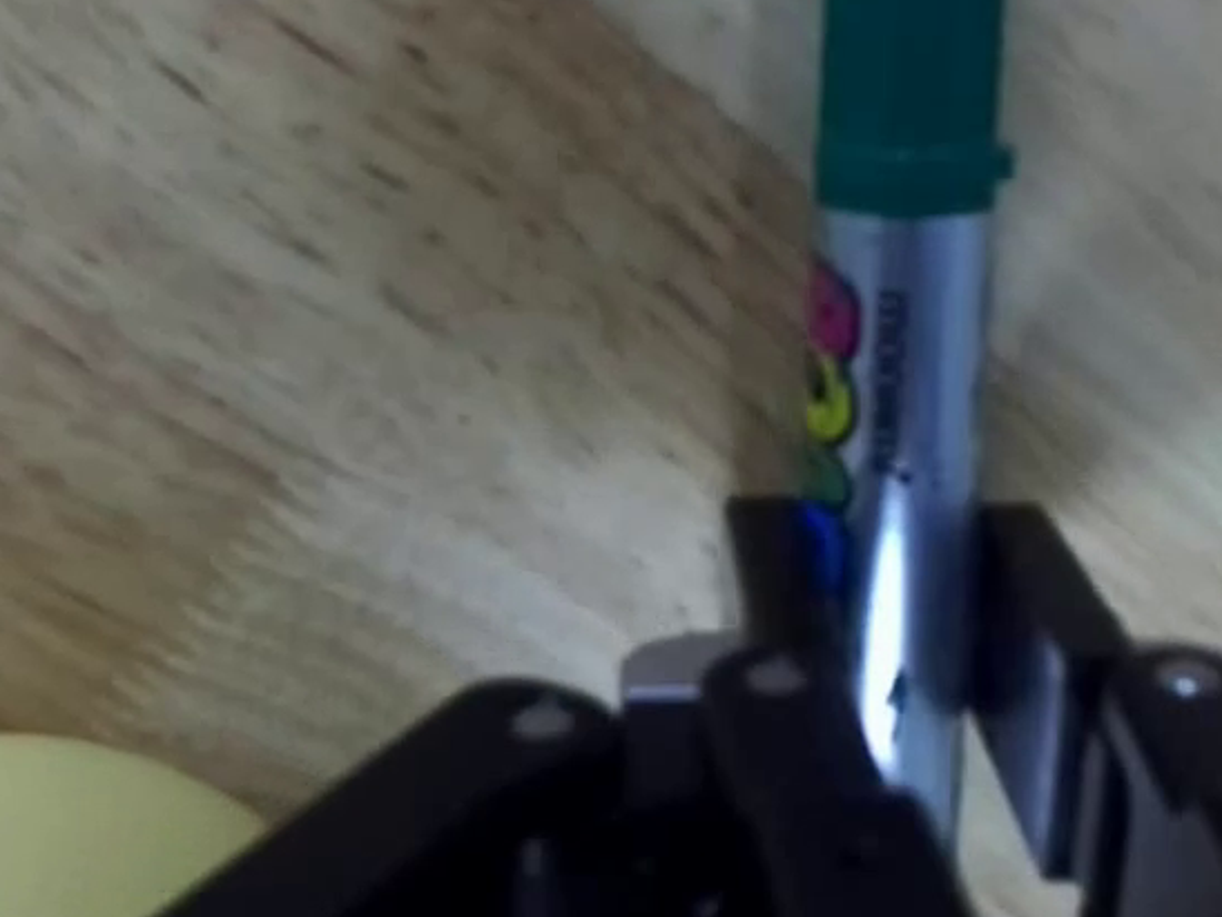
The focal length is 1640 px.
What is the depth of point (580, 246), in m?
0.17
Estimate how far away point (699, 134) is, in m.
0.16
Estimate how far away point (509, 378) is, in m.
0.17
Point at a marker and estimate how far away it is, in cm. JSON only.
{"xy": [915, 161], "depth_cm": 14.9}
